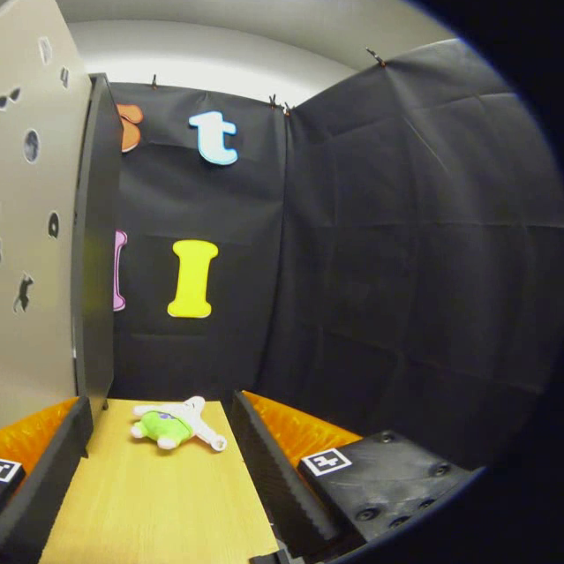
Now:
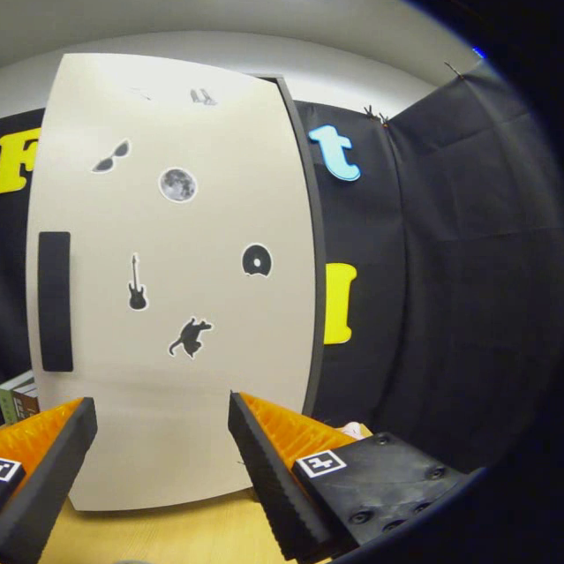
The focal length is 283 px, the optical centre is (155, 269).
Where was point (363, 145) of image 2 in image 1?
[252, 131]
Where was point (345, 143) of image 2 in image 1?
[229, 128]
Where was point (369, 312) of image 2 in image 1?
[232, 290]
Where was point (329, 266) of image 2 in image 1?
[189, 243]
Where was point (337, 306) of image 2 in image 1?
[193, 282]
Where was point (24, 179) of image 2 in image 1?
out of view
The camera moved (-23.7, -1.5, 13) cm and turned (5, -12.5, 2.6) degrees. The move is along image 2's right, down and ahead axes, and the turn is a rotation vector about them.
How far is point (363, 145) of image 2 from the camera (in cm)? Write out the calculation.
Match in image 1: (252, 131)
Lens distortion: too large to triangulate
Estimated depth ≈ 76.9 cm
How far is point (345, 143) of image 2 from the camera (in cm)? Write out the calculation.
Match in image 1: (229, 128)
Lens distortion: too large to triangulate
Estimated depth ≈ 77.7 cm
